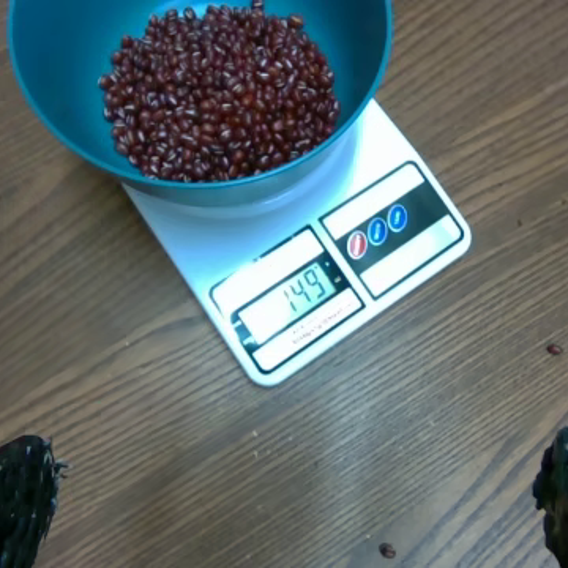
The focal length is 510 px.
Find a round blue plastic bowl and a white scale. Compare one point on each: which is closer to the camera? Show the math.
Round blue plastic bowl: at (67, 32), depth ~ 24.8 cm
White scale: at (297, 262), depth ~ 28.4 cm
Compare the depths: 24.8 < 28.4
Closer to the camera: round blue plastic bowl
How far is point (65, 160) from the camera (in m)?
0.315
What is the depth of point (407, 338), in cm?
29.6
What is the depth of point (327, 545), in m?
0.267
